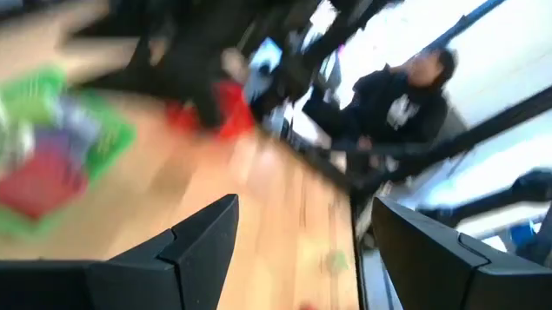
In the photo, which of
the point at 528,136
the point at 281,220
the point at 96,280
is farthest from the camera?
the point at 528,136

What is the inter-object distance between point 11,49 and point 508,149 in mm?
3692

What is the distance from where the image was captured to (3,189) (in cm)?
22.2

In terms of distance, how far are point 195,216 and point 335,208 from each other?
0.650 metres

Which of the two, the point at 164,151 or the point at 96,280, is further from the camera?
the point at 164,151

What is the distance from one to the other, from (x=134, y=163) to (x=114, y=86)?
0.642 ft

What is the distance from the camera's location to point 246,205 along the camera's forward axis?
1.584 ft

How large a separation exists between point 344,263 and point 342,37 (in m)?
0.455

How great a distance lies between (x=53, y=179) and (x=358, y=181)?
2.315 feet

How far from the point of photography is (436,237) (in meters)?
0.070

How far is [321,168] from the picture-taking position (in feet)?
2.374

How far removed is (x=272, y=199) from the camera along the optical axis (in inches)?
21.32

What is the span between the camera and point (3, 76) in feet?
1.039

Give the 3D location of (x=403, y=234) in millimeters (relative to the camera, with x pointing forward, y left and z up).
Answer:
(82, -38, -24)

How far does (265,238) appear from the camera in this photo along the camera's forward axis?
0.474m

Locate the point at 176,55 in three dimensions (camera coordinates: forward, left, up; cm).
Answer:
(19.6, 6.9, 6.9)

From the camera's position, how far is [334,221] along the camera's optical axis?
660mm

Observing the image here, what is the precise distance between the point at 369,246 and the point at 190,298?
71.1 cm

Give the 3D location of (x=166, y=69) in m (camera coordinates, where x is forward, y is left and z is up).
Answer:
(0.197, 0.077, 0.060)

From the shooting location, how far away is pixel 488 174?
2.816m

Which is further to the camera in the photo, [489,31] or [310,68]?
[489,31]

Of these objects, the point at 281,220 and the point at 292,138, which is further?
the point at 292,138

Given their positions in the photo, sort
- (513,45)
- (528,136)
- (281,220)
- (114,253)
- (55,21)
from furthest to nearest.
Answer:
(528,136)
(513,45)
(281,220)
(55,21)
(114,253)
